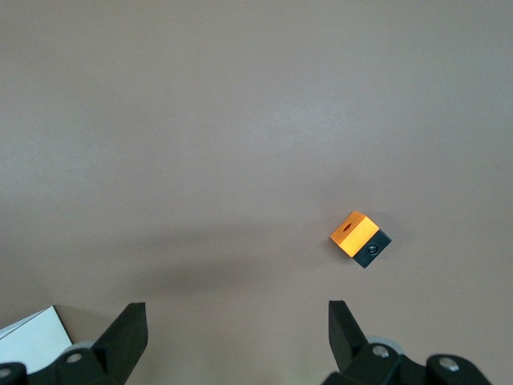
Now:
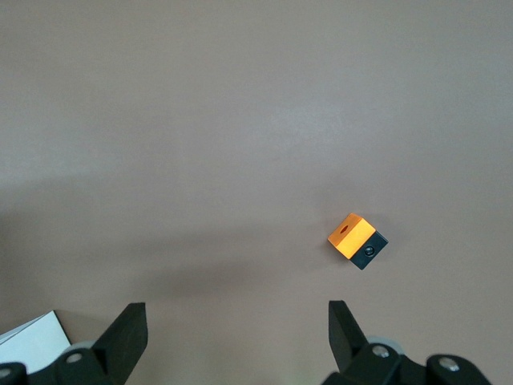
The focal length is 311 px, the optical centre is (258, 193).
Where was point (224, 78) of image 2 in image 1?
[228, 73]
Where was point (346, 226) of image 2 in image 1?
[349, 224]
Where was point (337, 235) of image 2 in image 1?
[340, 233]
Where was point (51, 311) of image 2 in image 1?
[51, 306]
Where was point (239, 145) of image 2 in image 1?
[242, 141]
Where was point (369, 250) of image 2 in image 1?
[372, 248]
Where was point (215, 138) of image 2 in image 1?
[218, 133]
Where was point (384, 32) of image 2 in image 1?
[390, 28]
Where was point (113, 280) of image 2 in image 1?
[113, 276]
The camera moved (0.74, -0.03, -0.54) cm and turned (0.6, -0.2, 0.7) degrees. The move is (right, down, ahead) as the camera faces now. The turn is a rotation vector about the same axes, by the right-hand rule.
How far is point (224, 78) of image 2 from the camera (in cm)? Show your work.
Same point in image 1: (228, 73)
Lens distortion: small
Corrected for the turn = (228, 73) rotated by (-0.6, 0.2, -0.7) degrees = (228, 77)
Disparity in x = 228 - 224 = 4 px, too small to triangulate
Estimated depth ≈ 60.0 cm
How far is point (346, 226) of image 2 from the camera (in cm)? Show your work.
Same point in image 1: (349, 224)
Lens distortion: small
Corrected for the turn = (349, 224) rotated by (-0.6, 0.2, -0.7) degrees = (351, 226)
Disparity in x = 351 - 346 = 5 px, too small to triangulate
Estimated depth ≈ 58.4 cm
